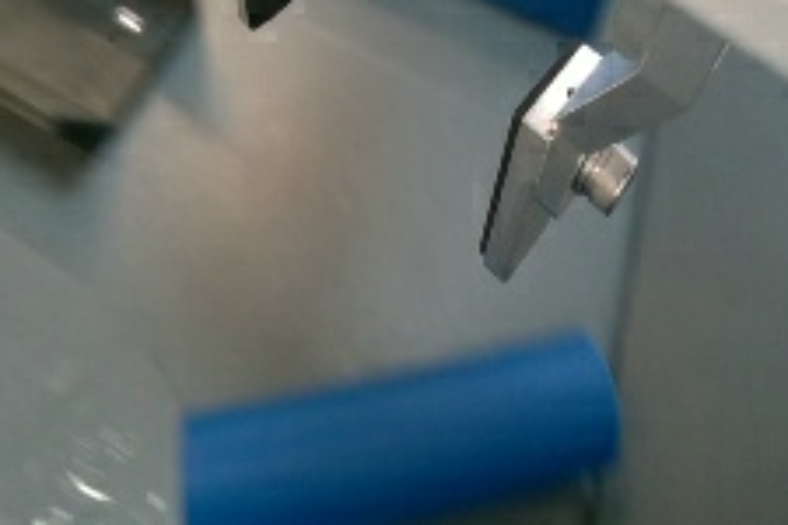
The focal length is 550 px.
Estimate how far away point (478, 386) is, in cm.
18.9
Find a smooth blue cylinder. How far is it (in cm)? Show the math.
Location: (295, 477)
Edges: (188, 498), (618, 403)
Span in the image = √((618 − 188)² + (498 − 403)²) = 440 px
Physical span ≈ 14.7 cm
Depth = focal length × physical span / span in the image = 550 × 14.7 / 440 = 18.4 cm
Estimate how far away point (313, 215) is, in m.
0.261
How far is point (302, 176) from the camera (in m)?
0.271
